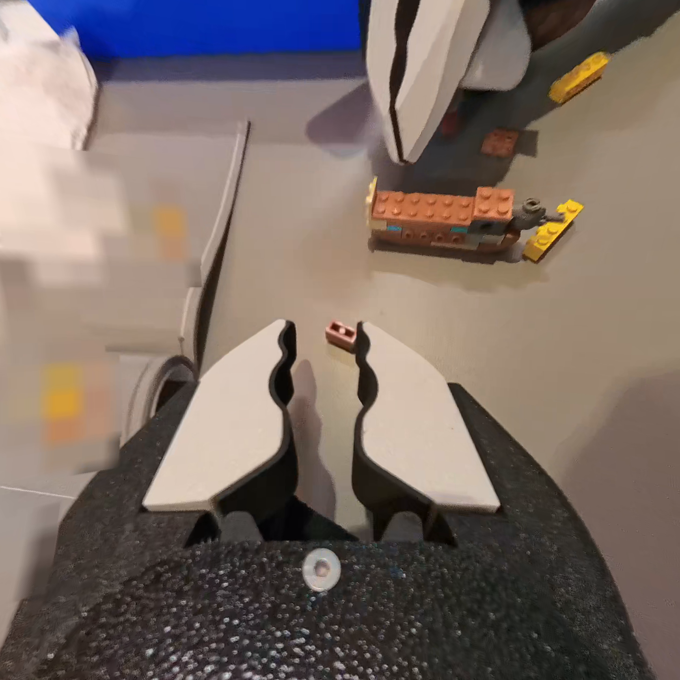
I'd like to know which is nearer the camera: the point at column 605, row 289 or the point at column 284, row 425.
=> the point at column 284, row 425
